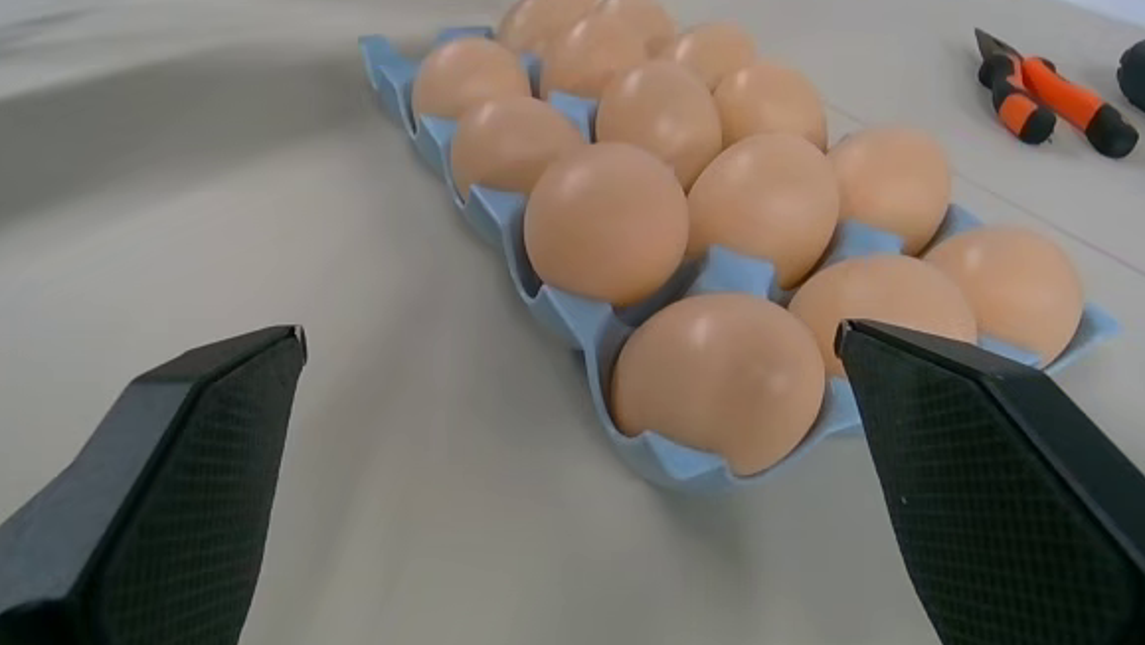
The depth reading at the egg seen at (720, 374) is 16 centimetres.
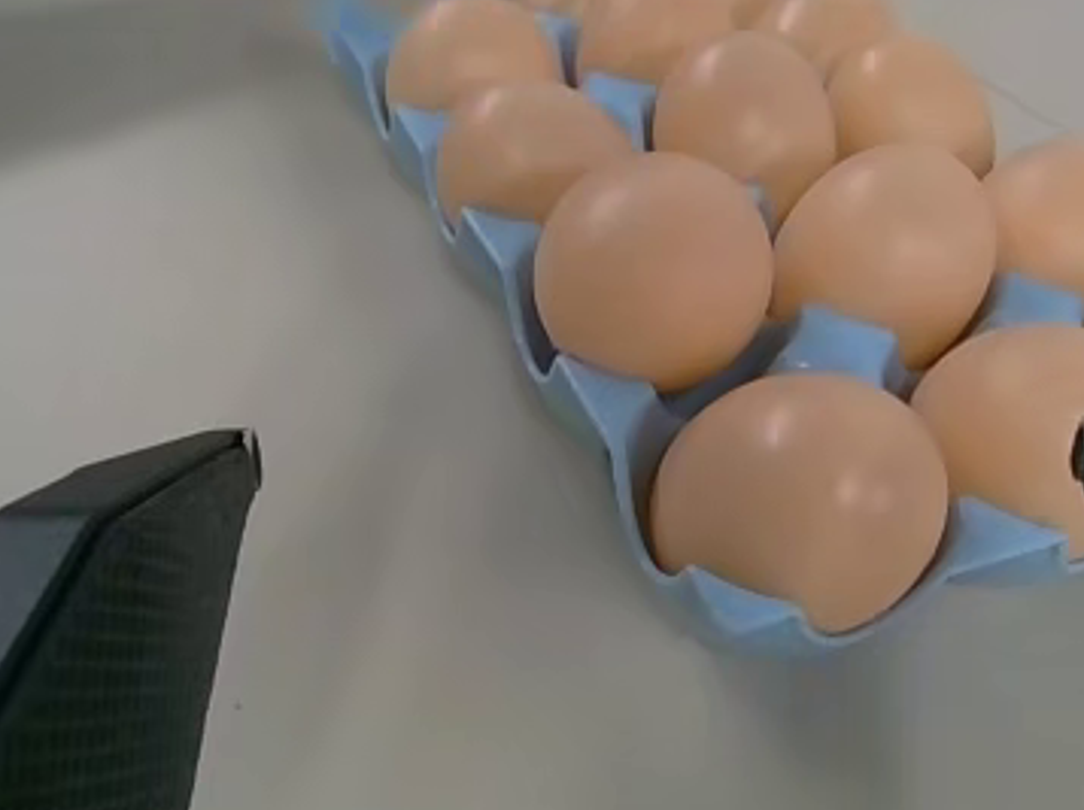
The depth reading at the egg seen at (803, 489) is 18 centimetres.
